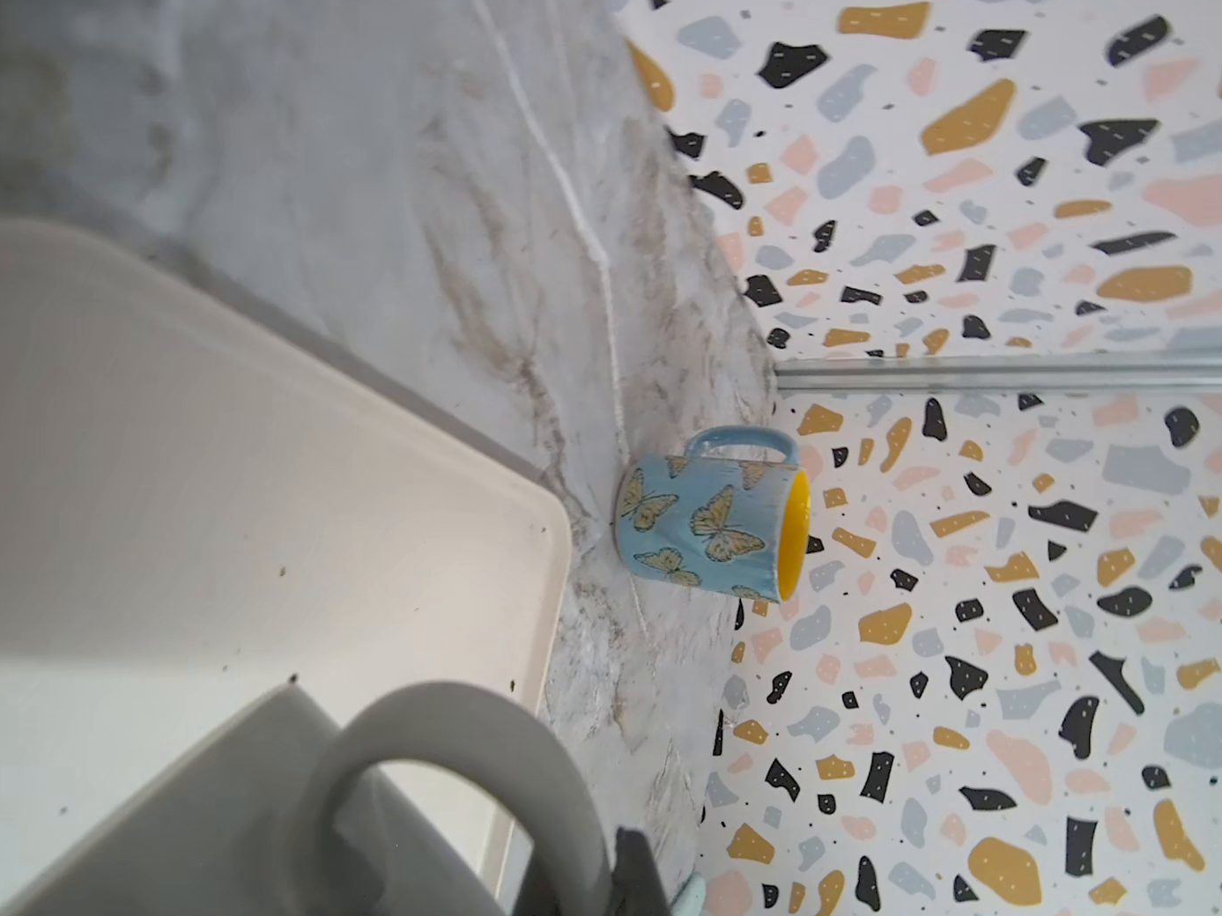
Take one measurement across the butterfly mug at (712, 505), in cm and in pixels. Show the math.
Physical size: about 13.4 cm
Edge pixels: (619, 490), (808, 521)
Size in the image = sqrt((808 - 619)^2 + (521 - 490)^2) = 192 px
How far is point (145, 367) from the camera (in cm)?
16.4
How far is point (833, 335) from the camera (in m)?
0.690
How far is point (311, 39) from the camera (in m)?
0.197
